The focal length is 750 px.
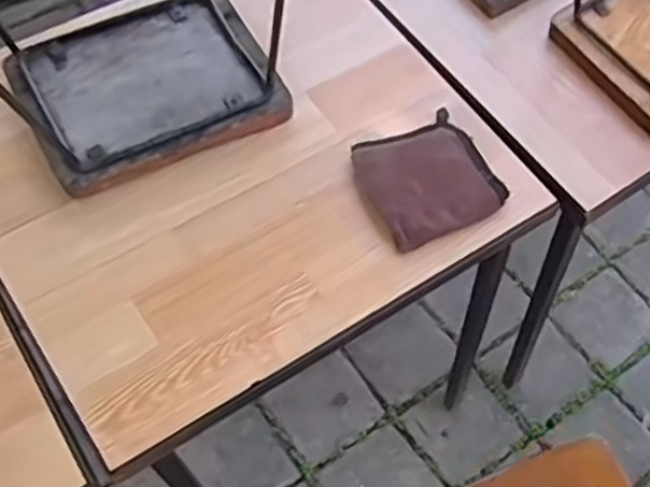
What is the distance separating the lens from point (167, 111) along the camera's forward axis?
986 millimetres

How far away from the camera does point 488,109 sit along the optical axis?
1018 millimetres

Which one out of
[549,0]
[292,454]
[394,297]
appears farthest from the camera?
[292,454]

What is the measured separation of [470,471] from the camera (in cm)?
148.6

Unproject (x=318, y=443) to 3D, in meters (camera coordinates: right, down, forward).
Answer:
(-0.014, 0.422, 1.559)

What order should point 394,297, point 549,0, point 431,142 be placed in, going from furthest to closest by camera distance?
1. point 549,0
2. point 431,142
3. point 394,297

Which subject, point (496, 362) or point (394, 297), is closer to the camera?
point (394, 297)

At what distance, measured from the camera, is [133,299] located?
87.4cm

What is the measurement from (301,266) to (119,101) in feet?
1.066

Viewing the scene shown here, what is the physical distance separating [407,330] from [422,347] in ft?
0.170

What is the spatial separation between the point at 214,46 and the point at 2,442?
545 mm

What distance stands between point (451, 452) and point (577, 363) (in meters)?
0.355

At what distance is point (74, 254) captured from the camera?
897 mm

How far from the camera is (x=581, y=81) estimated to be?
102.3 cm

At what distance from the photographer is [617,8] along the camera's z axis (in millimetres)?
1060

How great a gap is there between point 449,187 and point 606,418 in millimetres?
882

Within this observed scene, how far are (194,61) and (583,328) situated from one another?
3.468ft

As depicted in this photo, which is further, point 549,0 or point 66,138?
point 549,0

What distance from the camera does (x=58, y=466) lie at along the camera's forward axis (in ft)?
2.553

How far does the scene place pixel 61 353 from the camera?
2.769ft

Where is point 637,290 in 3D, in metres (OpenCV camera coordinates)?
(0.736, 0.109, 1.681)

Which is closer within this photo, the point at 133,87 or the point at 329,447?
the point at 133,87

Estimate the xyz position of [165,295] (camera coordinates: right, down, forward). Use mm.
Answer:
(-177, 61, 878)
